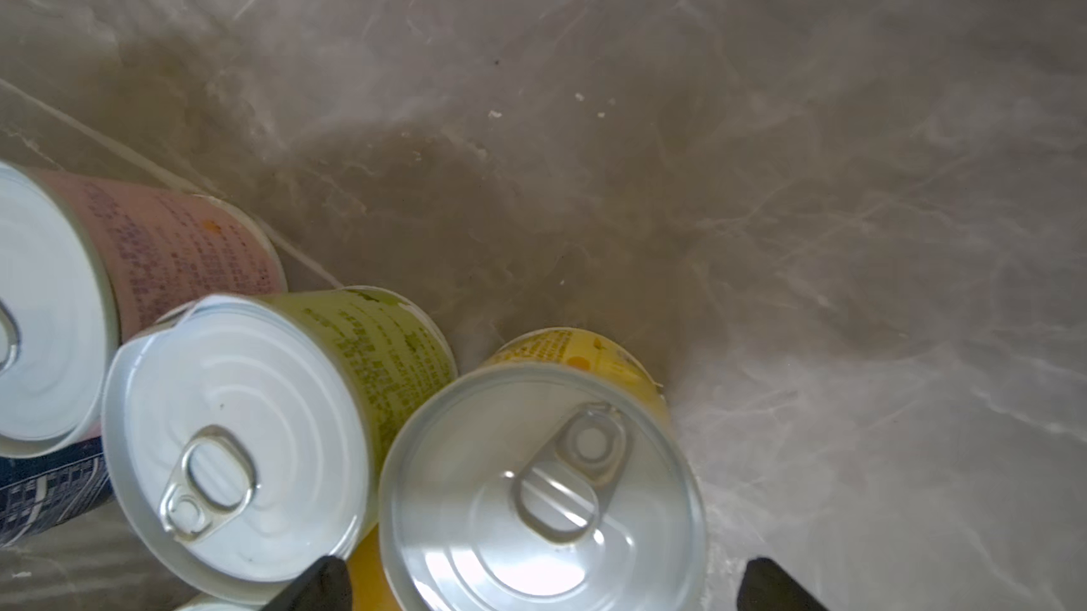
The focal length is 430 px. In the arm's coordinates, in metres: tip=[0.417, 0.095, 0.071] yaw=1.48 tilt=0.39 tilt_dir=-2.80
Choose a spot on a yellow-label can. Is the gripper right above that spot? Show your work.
Yellow-label can: at (541, 526)
Spot straight below the gripper: (543, 562)
Offset right in the image ≈ 0.000 m
Offset up in the image ≈ 0.008 m
Image right, in the arm's axes = (cos(yaw), sin(yaw)) = (cos(1.48), sin(1.48)) = (0.091, 0.996)
Image up, in the arm's axes = (-sin(yaw), cos(yaw)) = (-0.996, 0.091)
Move = offset right · image right + offset up · image up = 0.000 · (0.091, 0.996) + 0.008 · (-0.996, 0.091) = (-0.008, 0.001) m
Target = tip + move = (0.417, 0.095) + (-0.008, 0.001) = (0.409, 0.096) m
Distance to move = √((-0.008)² + 0.001²) = 0.008 m
Lined up (within 0.02 m)? 0.008 < 0.02, so yes
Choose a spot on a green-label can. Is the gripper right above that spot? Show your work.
Green-label can: at (231, 428)
Spot straight below the gripper: (543, 562)
Offset right in the image ≈ -0.082 m
Offset up in the image ≈ 0.026 m
Image right, in the arm's axes = (cos(yaw), sin(yaw)) = (cos(1.48), sin(1.48)) = (0.091, 0.996)
Image up, in the arm's axes = (-sin(yaw), cos(yaw)) = (-0.996, 0.091)
Move = offset right · image right + offset up · image up = -0.082 · (0.091, 0.996) + 0.026 · (-0.996, 0.091) = (-0.033, -0.079) m
Target = tip + move = (0.417, 0.095) + (-0.033, -0.079) = (0.384, 0.016) m
Distance to move = √((-0.033)² + (-0.079)²) = 0.086 m
Lined up (within 0.02 m)? 0.086 ≥ 0.02, so no
